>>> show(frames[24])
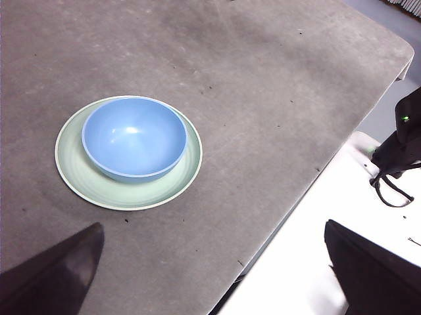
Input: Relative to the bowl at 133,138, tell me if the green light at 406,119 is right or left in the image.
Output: right
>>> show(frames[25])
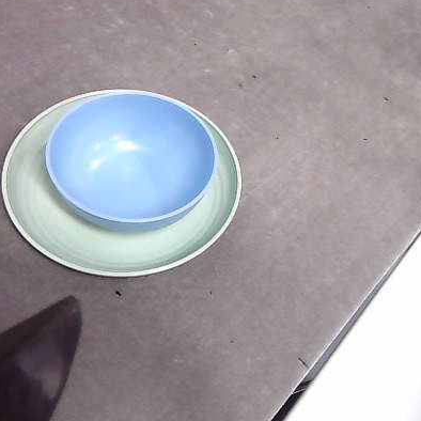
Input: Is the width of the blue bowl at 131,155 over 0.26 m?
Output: no
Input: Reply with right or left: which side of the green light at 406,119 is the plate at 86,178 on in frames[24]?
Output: left
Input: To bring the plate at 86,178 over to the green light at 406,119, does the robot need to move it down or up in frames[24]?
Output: up
